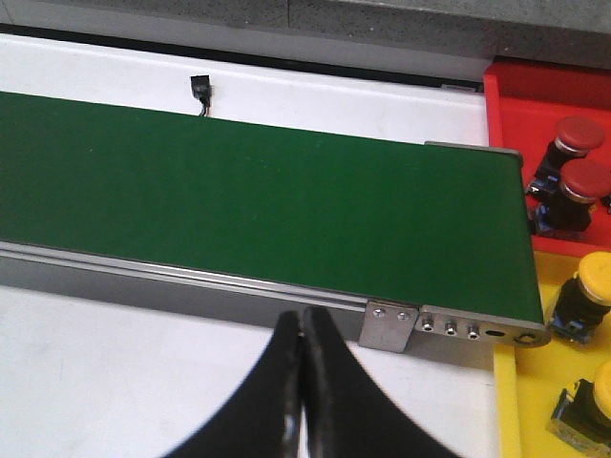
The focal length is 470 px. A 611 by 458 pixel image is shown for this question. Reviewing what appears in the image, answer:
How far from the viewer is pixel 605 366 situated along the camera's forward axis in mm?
270

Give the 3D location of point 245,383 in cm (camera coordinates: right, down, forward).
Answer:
(-1.0, 2.9, 8.1)

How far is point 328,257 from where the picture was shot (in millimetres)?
319

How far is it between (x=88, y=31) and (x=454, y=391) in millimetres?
570

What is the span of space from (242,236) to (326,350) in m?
0.242

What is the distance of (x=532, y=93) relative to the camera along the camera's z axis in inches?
20.24

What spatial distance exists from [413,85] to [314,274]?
32.3 centimetres

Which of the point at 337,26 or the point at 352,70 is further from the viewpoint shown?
the point at 352,70

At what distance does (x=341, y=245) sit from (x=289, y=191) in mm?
62

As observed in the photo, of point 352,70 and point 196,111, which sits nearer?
point 196,111

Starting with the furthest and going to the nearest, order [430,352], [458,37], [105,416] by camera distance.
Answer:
1. [458,37]
2. [430,352]
3. [105,416]

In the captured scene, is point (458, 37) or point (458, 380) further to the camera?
point (458, 37)

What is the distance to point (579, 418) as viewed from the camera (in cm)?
28.6

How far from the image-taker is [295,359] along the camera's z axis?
89mm

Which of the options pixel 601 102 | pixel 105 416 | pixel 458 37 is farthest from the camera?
pixel 601 102

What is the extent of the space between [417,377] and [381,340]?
3.8cm

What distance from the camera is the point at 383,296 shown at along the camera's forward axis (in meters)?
0.301

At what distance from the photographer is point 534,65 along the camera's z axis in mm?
489

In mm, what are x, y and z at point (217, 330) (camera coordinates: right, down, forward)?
(-65, 86, 359)

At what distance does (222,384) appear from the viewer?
1.100 ft

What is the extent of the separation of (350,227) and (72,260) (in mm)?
194

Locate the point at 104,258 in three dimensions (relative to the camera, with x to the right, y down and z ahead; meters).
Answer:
(-0.133, 0.027, 0.318)

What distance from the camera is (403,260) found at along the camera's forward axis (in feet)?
1.044
